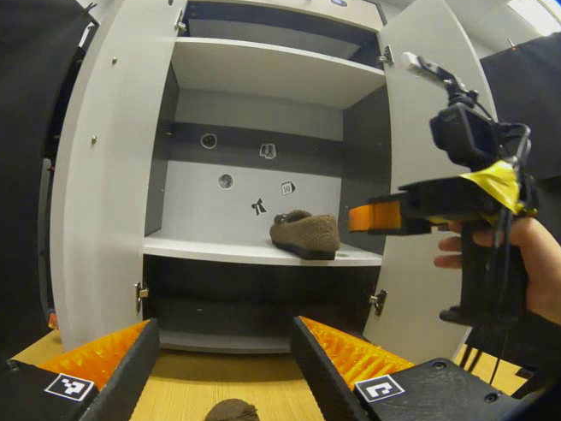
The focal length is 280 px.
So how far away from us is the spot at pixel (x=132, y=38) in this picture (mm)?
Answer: 216
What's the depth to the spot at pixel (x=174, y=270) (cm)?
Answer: 62.6
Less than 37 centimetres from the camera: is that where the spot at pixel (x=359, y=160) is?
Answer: No.
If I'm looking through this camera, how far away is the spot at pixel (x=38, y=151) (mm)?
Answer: 684
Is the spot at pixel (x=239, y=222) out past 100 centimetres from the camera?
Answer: No.
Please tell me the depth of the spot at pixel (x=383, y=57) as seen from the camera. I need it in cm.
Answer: 48.9
